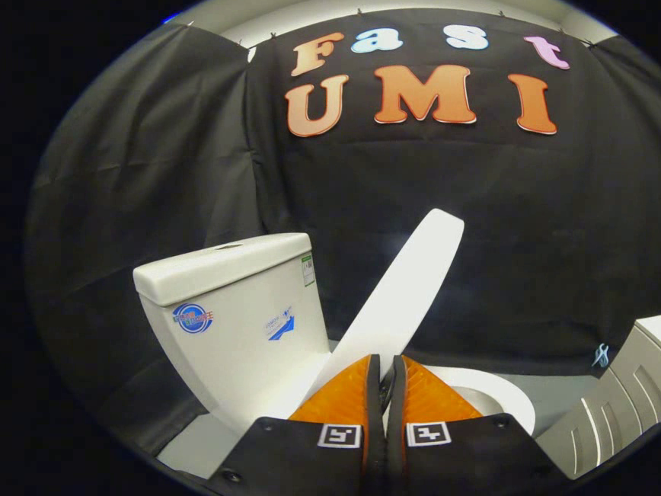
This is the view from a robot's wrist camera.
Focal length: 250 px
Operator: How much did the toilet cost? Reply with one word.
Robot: Unknown
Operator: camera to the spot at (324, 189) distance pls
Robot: Its depth is about 130 cm.
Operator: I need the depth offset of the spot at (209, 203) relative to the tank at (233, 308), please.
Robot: Around 83 cm deeper.
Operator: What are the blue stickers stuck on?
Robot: The white toilet tank
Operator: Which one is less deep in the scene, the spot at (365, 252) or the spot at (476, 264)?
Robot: The spot at (476, 264) is the nearer one.
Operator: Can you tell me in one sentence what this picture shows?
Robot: A gripper with orange fingers reaches toward a white toilet with its lid partly raised, in front of black curtains with colourful letters on them.
